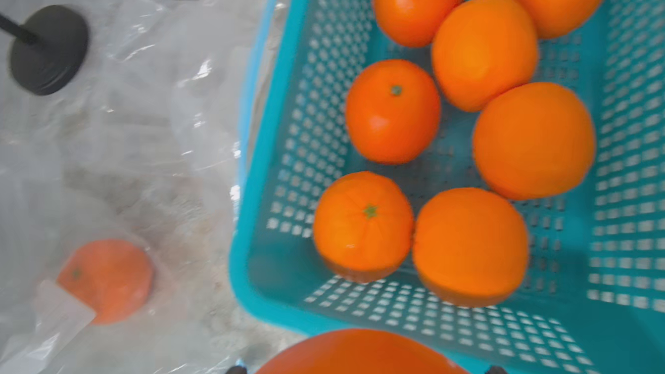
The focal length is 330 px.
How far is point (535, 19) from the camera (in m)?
0.263
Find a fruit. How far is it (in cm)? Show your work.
Pixel: (487, 42)
Opposite edges: (458, 7), (506, 89)
Span in the image = √((506 − 458)² + (89 − 7)²) = 95 px
Physical span ≈ 7.1 cm
Distance from the camera = focal length × physical span / span in the image = 330 × 7.1 / 95 = 24.7 cm
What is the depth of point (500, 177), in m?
0.238
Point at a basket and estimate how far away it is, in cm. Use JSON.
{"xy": [622, 337], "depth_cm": 20.3}
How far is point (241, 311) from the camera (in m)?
0.320
